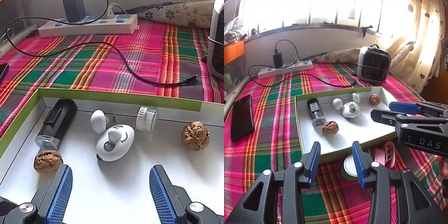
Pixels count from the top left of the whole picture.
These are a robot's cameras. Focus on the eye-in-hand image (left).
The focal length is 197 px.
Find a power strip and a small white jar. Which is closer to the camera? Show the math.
Power strip: at (88, 26), depth ≈ 42.2 cm
Small white jar: at (146, 118), depth ≈ 19.9 cm
Compare the depths: 19.9 < 42.2
Answer: small white jar
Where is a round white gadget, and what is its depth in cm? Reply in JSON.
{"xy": [115, 144], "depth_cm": 18.6}
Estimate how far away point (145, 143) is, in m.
0.206
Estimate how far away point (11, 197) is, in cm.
17.8
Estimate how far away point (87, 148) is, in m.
0.211
